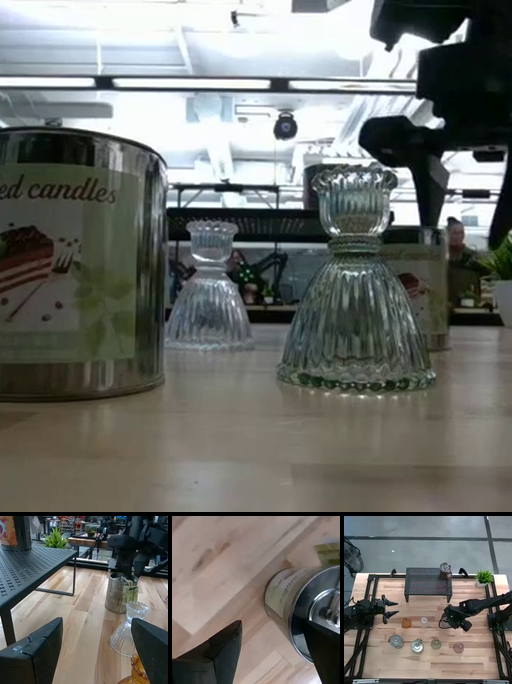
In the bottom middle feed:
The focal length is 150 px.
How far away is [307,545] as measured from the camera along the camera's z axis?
7.29 inches

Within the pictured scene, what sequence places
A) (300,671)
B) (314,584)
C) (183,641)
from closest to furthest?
(314,584), (183,641), (300,671)

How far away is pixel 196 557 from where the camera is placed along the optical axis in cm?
17.1

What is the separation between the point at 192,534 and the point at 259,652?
6.51 inches

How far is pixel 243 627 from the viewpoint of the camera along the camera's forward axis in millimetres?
192

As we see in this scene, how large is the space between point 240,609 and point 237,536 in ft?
0.281

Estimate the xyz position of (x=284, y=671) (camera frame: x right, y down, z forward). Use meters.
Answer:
(0.041, 0.102, 0.212)

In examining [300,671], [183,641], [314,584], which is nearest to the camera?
[314,584]

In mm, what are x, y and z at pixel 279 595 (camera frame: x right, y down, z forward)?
(20, -4, 127)

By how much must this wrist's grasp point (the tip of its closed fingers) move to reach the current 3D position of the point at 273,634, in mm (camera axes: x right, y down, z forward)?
(10, 27, 91)

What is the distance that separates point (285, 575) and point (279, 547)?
0.177 ft

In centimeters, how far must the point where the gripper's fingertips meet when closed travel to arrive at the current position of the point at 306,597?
3.0

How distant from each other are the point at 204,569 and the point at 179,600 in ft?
0.153

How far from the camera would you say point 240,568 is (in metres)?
0.179

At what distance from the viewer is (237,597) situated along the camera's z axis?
7.27 inches

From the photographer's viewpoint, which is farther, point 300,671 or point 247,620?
point 300,671

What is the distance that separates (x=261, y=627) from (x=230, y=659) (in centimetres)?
12.1

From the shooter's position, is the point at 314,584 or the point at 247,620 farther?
the point at 247,620

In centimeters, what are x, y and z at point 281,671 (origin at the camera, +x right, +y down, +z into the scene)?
(3.7, 10.2, 21.2)

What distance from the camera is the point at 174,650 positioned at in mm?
186

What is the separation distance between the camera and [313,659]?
91mm

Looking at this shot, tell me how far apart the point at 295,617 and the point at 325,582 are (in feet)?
0.101

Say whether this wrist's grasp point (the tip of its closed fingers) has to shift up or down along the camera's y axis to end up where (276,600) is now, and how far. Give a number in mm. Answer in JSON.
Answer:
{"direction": "up", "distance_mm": 18}

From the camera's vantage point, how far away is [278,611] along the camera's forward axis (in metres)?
0.119

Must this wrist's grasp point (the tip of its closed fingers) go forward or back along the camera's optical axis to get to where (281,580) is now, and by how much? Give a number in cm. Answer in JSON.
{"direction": "forward", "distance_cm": 3.3}

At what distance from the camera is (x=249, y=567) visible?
180 mm

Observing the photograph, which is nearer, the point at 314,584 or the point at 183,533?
the point at 314,584
